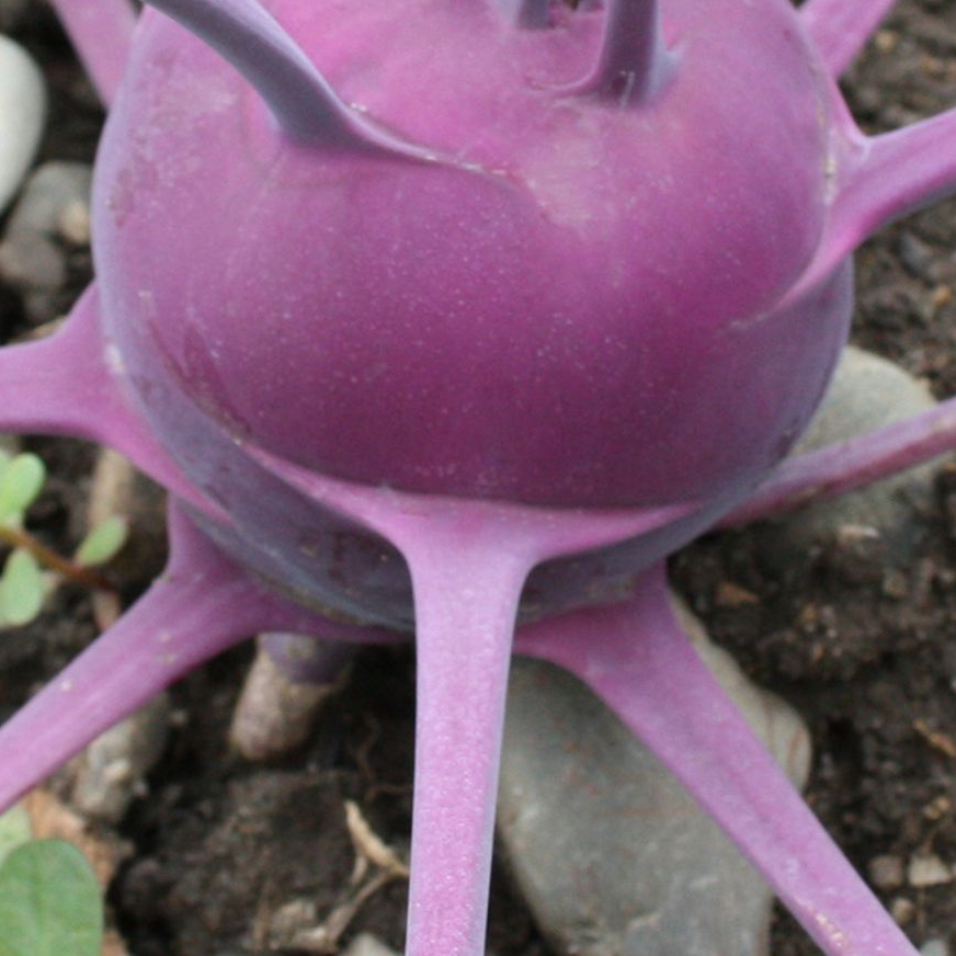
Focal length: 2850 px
the cluster of young leaves located at (x=8, y=527) to the gray rock located at (x=873, y=504) dist ... 10 cm.
distance from camera to the cluster of young leaves located at (x=8, y=527) ... 33 cm.
required jaw opening for the gray rock located at (x=873, y=504) ... 2 cm.
